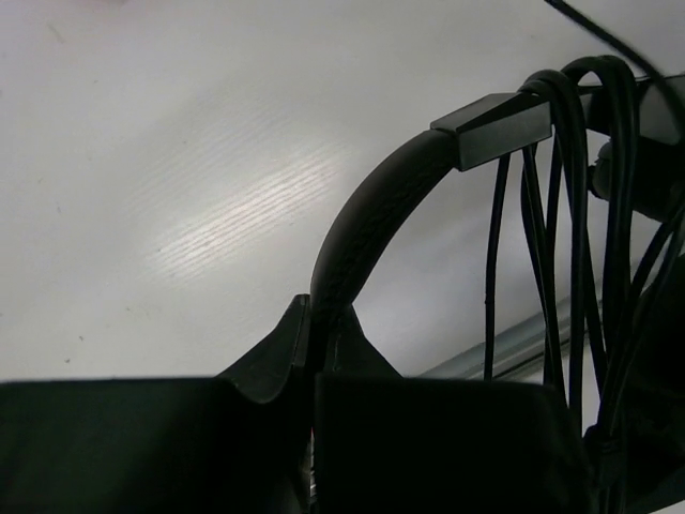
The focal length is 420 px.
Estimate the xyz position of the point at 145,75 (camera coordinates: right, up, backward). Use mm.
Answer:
(-150, 141, -316)

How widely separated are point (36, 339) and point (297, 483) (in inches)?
14.94

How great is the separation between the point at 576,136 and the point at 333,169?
0.786ft

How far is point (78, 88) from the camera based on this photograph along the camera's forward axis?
31.9 cm

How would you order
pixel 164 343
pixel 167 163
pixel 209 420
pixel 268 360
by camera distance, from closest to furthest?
pixel 209 420
pixel 268 360
pixel 167 163
pixel 164 343

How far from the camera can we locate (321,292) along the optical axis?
111 mm

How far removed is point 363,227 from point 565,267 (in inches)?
11.40

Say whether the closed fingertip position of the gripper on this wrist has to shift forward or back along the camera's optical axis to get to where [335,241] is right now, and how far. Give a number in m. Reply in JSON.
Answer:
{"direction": "back", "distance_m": 0.040}

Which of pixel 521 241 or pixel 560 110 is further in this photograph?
pixel 521 241

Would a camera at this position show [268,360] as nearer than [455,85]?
Yes

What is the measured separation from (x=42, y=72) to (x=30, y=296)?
0.180 meters

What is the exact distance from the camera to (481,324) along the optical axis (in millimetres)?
349

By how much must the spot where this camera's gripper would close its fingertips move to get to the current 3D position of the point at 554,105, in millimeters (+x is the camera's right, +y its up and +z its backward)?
(57, 54, 49)

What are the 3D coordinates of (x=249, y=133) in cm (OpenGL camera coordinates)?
(-7.1, 9.8, -32.3)

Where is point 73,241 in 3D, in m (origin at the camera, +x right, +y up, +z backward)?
(-0.221, 0.016, -0.342)

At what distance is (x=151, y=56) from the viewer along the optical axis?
1.028ft

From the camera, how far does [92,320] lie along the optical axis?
0.355 m

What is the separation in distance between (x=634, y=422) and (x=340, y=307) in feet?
0.398

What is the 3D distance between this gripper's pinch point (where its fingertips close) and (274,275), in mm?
201

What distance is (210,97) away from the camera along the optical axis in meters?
0.319

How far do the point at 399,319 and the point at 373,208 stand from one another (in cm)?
25.6

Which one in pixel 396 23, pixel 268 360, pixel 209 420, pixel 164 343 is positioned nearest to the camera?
pixel 209 420

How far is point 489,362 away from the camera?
34.9 cm

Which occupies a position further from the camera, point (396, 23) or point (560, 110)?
point (396, 23)

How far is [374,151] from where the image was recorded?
324 millimetres

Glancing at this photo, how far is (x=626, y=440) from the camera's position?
15.2 centimetres

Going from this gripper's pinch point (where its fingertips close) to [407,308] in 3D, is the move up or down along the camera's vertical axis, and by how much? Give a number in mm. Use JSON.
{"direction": "down", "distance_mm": 23}
